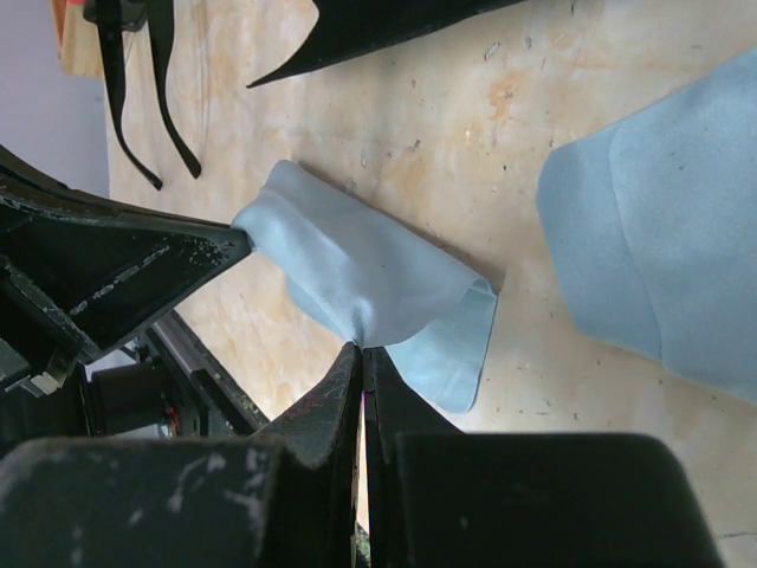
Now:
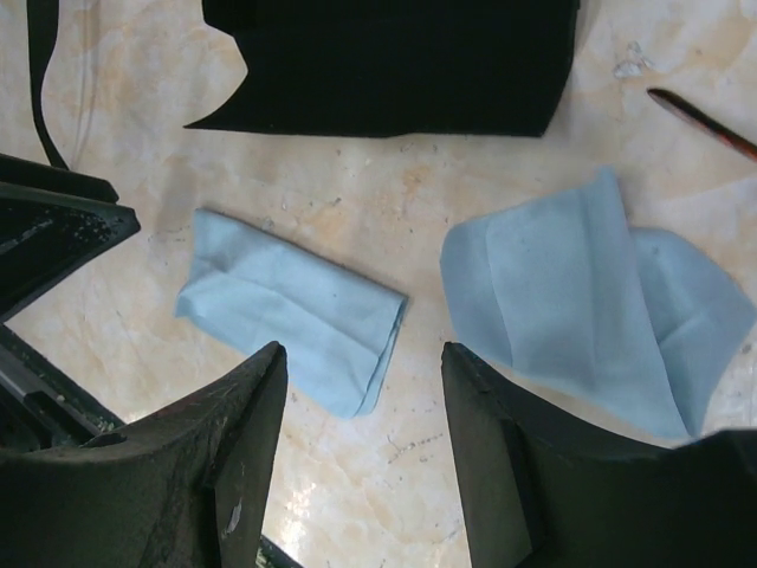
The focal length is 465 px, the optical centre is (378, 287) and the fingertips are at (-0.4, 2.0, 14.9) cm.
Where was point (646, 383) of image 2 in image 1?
out of view
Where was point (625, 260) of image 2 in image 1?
out of view
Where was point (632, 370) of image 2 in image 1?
out of view
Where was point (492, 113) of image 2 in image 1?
out of view
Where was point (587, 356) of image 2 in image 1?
out of view
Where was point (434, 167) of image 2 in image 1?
[530, 70]
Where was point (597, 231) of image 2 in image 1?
out of view
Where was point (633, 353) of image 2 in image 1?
out of view
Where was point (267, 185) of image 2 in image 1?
[347, 141]
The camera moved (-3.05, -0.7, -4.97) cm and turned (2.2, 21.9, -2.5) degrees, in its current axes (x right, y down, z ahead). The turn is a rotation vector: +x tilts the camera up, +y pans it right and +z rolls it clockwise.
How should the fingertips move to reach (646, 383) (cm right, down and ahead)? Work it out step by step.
Match in image 1: out of view, so can't triangulate
Depth: about 13.8 cm
Right of the camera: about 8.1 cm
Down from the camera: about 2.9 cm
Offset = (right, down, depth) - fingertips = (8.1, 2.9, 13.8) - (-0.4, 2.0, 14.9) = (8.5, 0.9, -1.1) cm
If I closed now, would that point be between the fingertips? no
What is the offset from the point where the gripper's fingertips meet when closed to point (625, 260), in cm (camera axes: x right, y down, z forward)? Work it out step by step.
Match in image 1: out of view, so can't triangulate
Depth: about 14.8 cm
Right of the camera = (x - centre x) * depth / focal length = (625 - 378) * 14.8 / 465 = 7.9 cm
Down from the camera = (y - centre y) * depth / focal length = (260 - 287) * 14.8 / 465 = -0.9 cm
Offset = (right, down, depth) - fingertips = (7.9, -0.9, 14.8) - (-0.4, 2.0, 14.9) = (8.3, -2.9, -0.1) cm
If I closed now, would that point be between the fingertips? no
